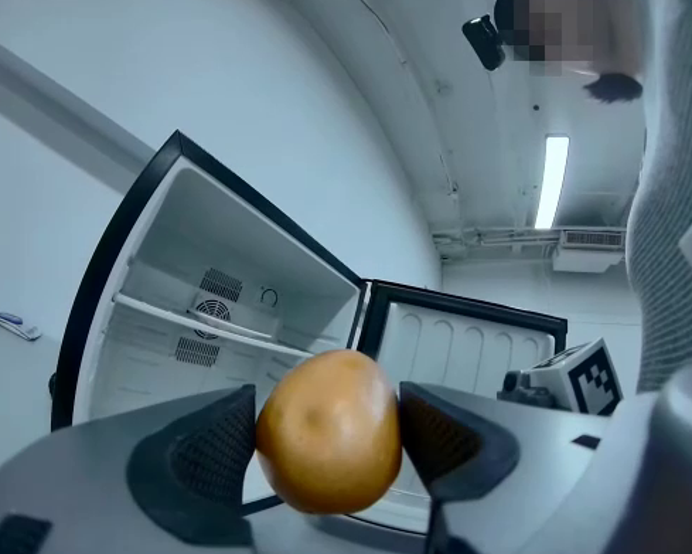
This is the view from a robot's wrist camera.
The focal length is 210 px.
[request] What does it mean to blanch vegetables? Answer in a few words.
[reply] Boil briefly, then cool quickly
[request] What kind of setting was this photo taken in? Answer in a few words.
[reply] A plain white indoor room
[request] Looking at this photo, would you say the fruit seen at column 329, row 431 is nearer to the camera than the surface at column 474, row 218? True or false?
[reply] True
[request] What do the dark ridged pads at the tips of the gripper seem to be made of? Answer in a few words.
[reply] Black rubber or soft plastic
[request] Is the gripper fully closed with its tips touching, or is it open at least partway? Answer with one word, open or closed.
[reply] Open
